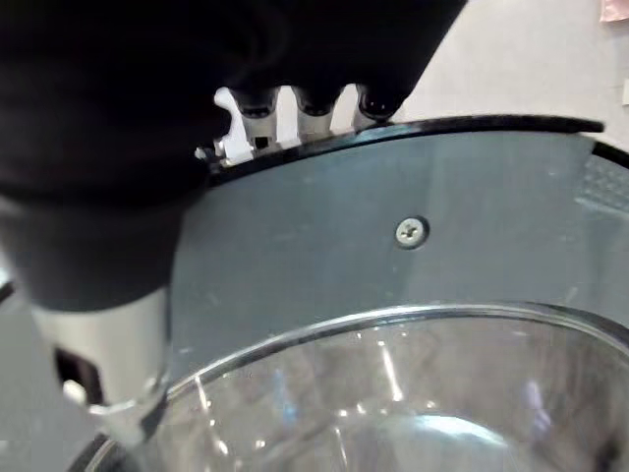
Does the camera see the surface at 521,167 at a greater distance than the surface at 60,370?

Yes.

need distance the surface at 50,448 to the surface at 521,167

Roughly 0.24 m.

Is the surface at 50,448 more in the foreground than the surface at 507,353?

Yes.

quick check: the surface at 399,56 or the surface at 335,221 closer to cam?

The surface at 399,56.

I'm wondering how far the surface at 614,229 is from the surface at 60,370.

Roughly 0.20 m.

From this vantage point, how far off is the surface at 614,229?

Roughly 0.13 m.

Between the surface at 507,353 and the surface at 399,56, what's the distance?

Roughly 0.20 m.

